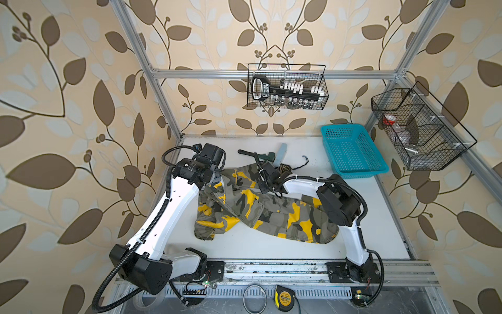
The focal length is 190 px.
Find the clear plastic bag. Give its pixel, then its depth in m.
(406, 139), 0.814 m
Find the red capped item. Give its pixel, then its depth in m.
(390, 119), 0.821 m
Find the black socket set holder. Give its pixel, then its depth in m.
(262, 87), 0.859 m
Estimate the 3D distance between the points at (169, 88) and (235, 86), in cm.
35.3
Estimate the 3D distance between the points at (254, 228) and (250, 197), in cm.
13.1
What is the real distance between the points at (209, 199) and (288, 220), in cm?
37.5
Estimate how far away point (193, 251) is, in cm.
67.1
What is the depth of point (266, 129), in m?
1.24
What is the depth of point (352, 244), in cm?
60.4
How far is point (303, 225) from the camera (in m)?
0.86
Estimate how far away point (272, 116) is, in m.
1.15
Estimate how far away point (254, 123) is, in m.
1.18
